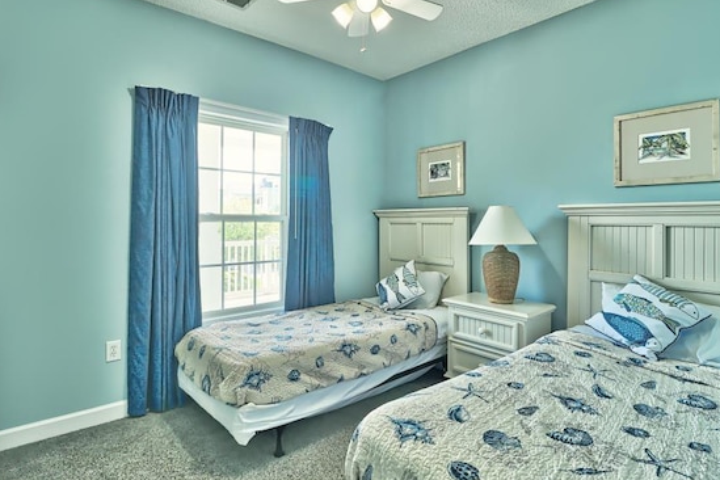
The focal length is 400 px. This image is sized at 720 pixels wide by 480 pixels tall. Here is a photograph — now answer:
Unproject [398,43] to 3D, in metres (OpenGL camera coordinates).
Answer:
(0.32, 1.61, -3.18)

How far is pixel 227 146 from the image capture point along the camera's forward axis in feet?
10.4

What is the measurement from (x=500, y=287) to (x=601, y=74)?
61.8 inches

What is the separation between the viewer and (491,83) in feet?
10.2

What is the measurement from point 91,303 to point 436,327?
2279 mm

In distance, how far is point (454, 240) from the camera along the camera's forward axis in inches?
132

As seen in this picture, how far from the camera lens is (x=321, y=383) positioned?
2323mm

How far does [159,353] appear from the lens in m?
2.73

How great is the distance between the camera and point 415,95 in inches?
148

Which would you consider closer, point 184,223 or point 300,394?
point 300,394

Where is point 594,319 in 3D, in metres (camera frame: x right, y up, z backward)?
(1.35, -0.45, -2.22)

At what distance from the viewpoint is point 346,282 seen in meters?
3.84

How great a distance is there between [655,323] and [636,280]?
381mm

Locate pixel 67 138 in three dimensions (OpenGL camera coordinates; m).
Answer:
(-1.75, 0.62, -2.48)

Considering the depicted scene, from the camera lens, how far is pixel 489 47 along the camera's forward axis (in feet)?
10.2

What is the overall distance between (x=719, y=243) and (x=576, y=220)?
0.74 m

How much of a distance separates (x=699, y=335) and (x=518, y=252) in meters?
1.26

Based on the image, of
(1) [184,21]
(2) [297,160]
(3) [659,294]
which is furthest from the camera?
(2) [297,160]

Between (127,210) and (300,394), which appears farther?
(127,210)

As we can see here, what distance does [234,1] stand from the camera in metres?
2.64

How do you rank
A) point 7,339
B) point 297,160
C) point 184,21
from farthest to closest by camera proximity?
point 297,160 → point 184,21 → point 7,339

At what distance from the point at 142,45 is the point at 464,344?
2.99m

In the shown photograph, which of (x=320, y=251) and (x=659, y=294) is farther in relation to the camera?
(x=320, y=251)
